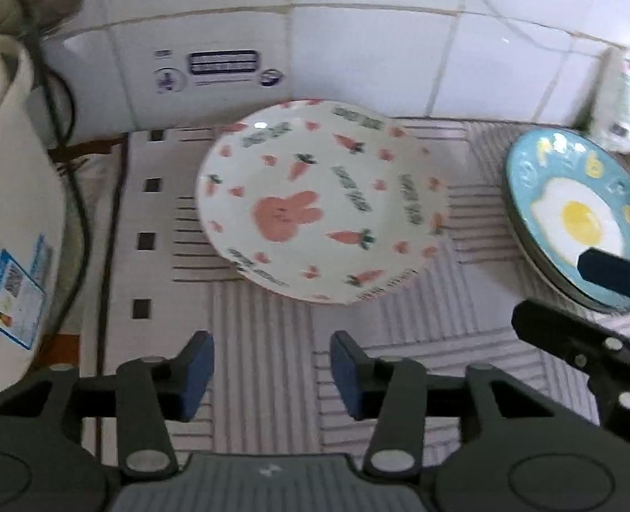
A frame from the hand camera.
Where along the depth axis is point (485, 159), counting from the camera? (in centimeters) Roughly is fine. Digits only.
39
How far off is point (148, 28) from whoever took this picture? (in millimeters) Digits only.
269
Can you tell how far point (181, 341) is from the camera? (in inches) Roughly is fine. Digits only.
11
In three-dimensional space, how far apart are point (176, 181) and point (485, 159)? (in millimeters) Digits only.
295
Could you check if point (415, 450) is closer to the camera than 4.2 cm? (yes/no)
No.
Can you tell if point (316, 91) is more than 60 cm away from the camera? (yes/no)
No.
